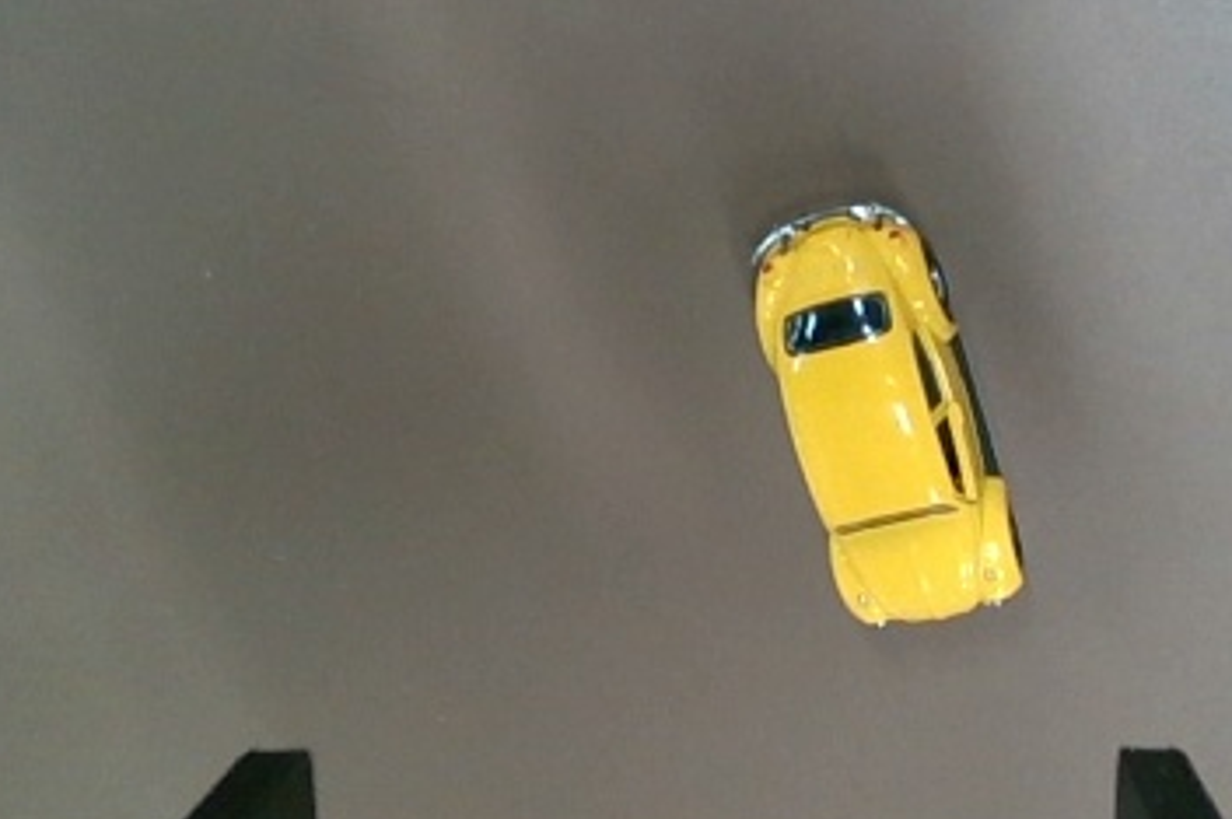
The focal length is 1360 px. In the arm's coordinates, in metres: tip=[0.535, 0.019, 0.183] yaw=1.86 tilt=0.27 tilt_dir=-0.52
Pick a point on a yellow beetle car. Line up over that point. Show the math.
Yellow beetle car: at (852, 302)
Going straight down, the gripper lands at: (893, 349)
Offset right in the image ≈ -0.010 m
Offset up in the image ≈ 0.010 m
Image right, in the arm's axes = (cos(yaw), sin(yaw)) = (cos(1.86), sin(1.86)) = (-0.285, 0.958)
Image up, in the arm's axes = (-sin(yaw), cos(yaw)) = (-0.958, -0.285)
Move = offset right * image right + offset up * image up = -0.010 * (-0.285, 0.958) + 0.010 * (-0.958, -0.285) = (-0.007, -0.012) m
Target = tip + move = (0.535, 0.019) + (-0.007, -0.012) = (0.528, 0.007) m
Distance to move = sqrt((-0.007)^2 + (-0.012)^2) = 0.014 m
Lined up already (within 0.02 m)? 0.014 < 0.02, so yes
